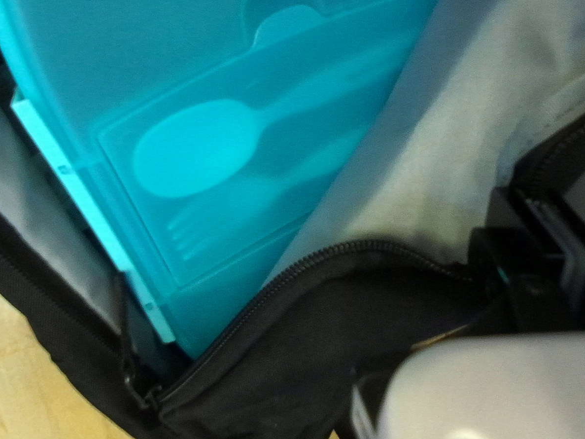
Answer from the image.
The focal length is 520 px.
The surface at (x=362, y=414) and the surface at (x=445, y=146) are 11 cm apart.
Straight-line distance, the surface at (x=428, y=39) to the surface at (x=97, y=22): 12 cm.
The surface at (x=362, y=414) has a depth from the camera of 10 cm.
